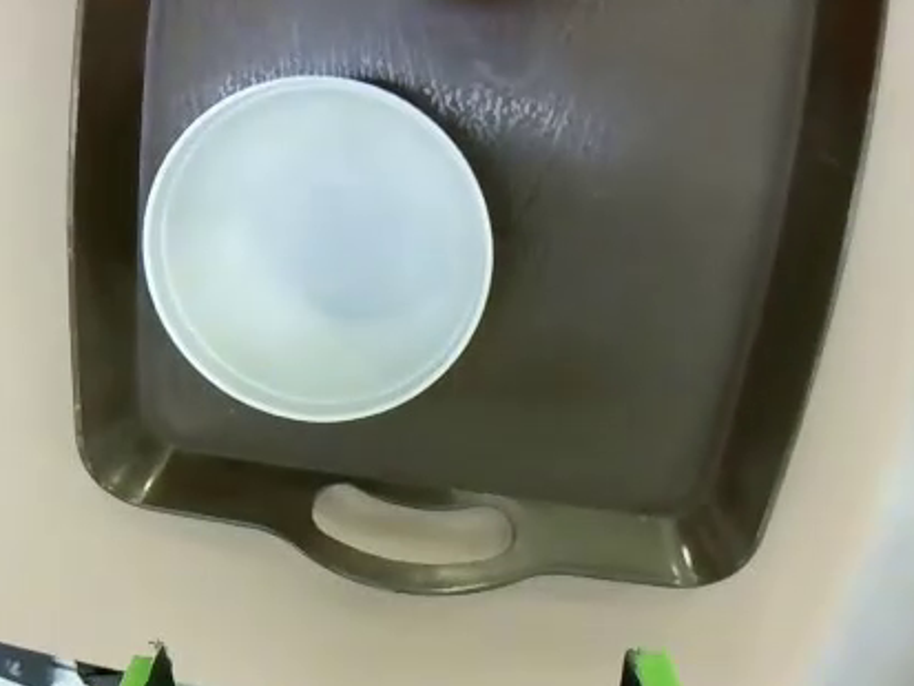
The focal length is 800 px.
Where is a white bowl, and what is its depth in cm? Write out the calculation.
Location: (317, 229)
Endpoints: (317, 78), (317, 421)
Size in pixels = 421 − 78 = 343 px
Physical size ≈ 11.4 cm
Depth = focal length × physical size / size in pixels = 800 × 11.4 / 343 = 26.6 cm
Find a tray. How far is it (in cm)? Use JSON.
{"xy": [656, 100], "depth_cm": 26.4}
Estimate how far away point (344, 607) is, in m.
0.38
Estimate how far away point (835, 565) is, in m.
0.34
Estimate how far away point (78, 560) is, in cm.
38.4
